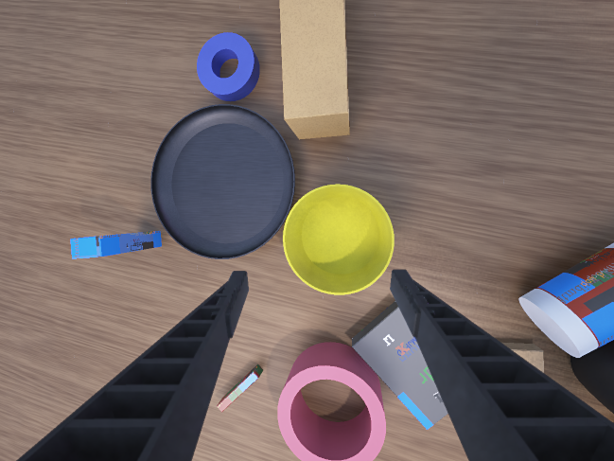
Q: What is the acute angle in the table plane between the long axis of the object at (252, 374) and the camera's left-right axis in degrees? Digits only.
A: 45
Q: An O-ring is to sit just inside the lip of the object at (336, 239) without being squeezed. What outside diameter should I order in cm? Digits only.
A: 9.7
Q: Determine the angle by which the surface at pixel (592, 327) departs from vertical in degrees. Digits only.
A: 88
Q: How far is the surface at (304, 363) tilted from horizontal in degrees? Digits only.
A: 89
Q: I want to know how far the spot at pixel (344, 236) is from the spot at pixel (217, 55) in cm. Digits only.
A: 24.6
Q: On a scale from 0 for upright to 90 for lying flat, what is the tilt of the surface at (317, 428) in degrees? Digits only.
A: 0
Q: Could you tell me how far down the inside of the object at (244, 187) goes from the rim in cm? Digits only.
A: 1.5
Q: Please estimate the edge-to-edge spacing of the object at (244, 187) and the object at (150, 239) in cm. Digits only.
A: 1.9
